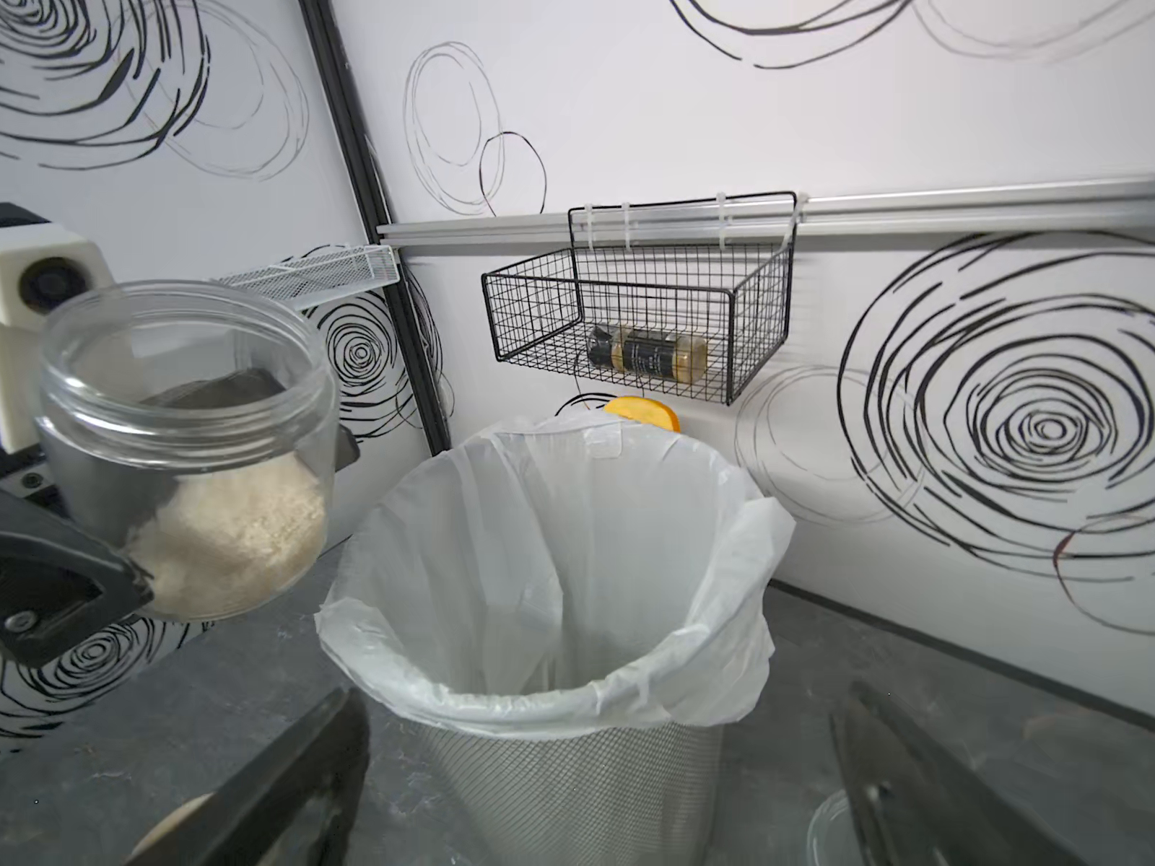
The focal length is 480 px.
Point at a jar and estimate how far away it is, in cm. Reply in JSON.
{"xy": [185, 419], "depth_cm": 14.3}
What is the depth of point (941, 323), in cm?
44.0
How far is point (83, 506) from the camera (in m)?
0.156
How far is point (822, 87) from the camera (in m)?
0.417
